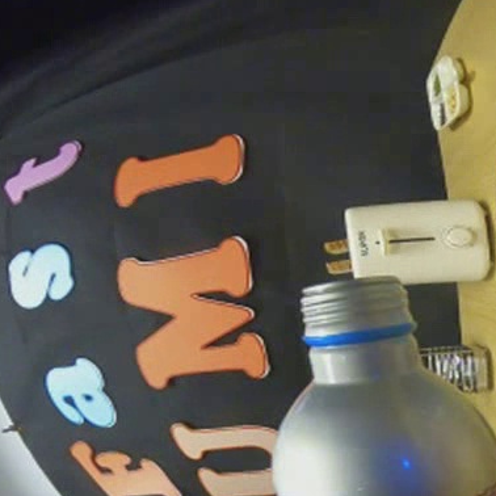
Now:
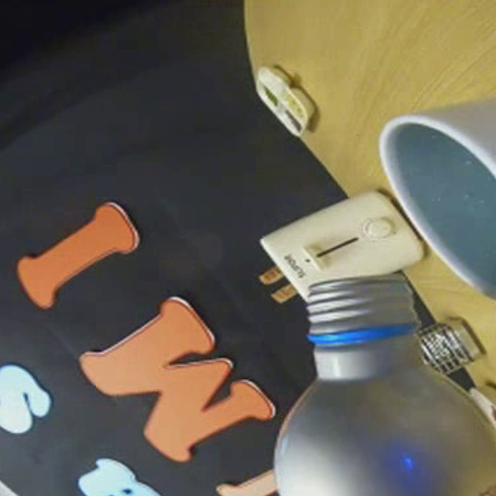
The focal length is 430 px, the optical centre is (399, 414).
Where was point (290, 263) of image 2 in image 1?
[361, 239]
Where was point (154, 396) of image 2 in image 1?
[165, 319]
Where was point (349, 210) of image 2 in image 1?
[442, 210]
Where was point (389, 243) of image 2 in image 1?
[460, 253]
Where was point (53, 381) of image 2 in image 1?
[85, 272]
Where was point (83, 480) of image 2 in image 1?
[53, 372]
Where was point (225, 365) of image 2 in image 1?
[246, 314]
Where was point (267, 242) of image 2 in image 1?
[351, 213]
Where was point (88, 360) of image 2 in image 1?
[128, 265]
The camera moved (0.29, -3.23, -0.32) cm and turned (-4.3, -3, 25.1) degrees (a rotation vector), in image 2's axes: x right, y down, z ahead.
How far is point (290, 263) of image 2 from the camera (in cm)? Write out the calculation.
Match in image 1: (361, 239)
Lens distortion: too large to triangulate
Depth by eye: about 44.4 cm
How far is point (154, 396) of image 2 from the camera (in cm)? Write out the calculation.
Match in image 1: (165, 319)
Lens distortion: too large to triangulate
Depth by eye: about 87.6 cm
